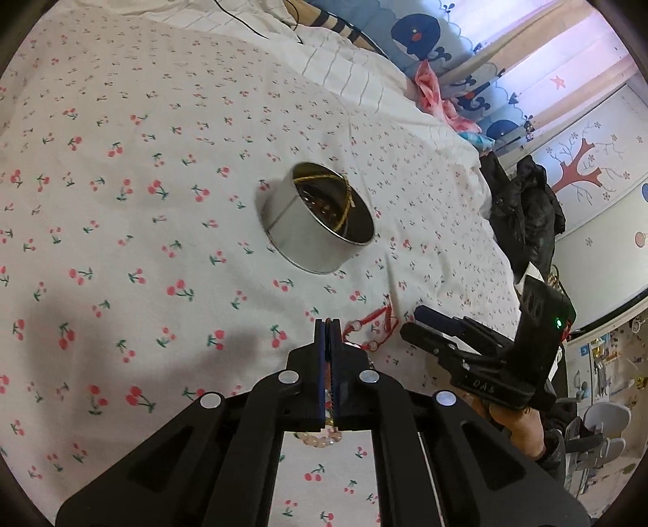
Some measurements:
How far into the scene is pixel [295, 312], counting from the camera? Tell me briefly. About 189 mm.
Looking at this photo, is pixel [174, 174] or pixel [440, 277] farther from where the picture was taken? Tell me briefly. Pixel [440, 277], by depth.
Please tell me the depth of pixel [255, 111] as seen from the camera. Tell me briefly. Approximately 271 mm.
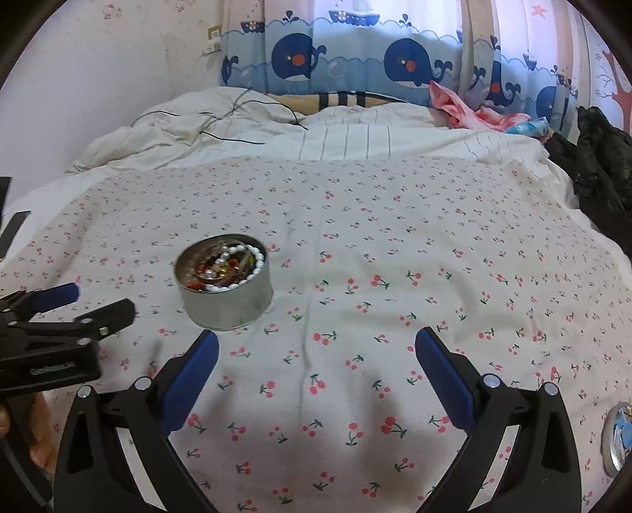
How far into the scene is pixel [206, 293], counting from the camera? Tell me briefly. About 185 mm.
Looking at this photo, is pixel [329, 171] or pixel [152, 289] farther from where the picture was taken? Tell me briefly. Pixel [329, 171], by depth.
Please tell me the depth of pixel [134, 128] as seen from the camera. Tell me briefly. Approximately 538 mm.
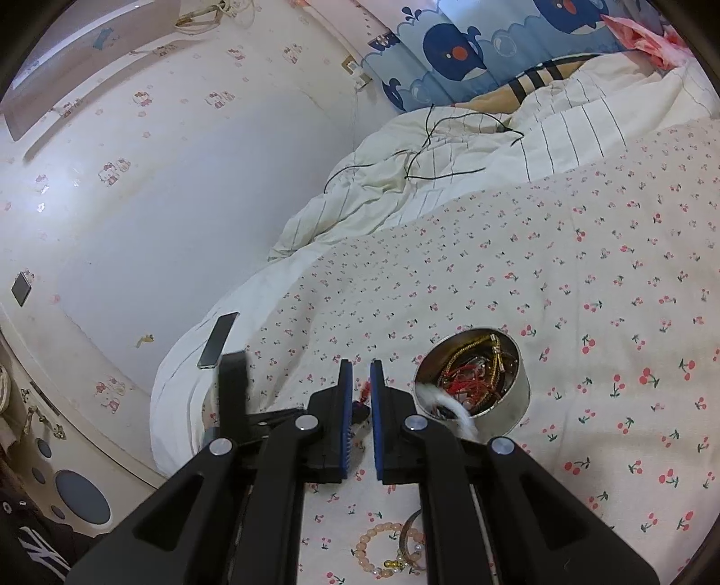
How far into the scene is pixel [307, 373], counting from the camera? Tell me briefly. About 471 mm.
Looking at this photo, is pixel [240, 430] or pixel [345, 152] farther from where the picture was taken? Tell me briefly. Pixel [345, 152], by depth.
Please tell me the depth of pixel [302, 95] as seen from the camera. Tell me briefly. Approximately 1018 mm.
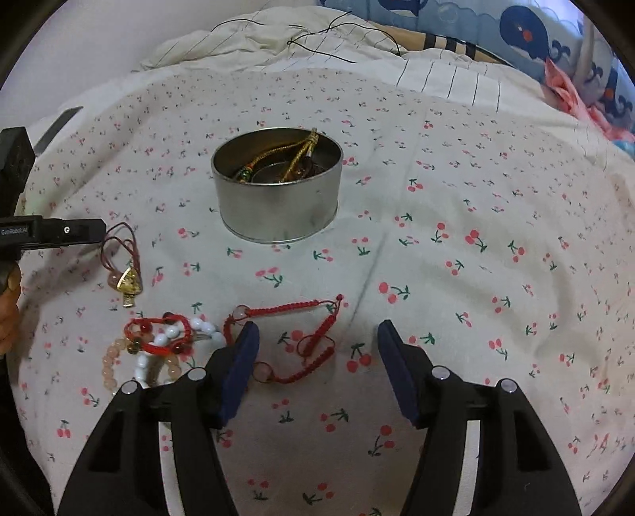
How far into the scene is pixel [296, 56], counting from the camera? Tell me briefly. About 526 mm.
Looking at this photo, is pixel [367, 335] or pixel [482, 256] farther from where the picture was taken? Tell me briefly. Pixel [482, 256], by depth.
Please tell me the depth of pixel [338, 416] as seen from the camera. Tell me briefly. Approximately 100 mm.
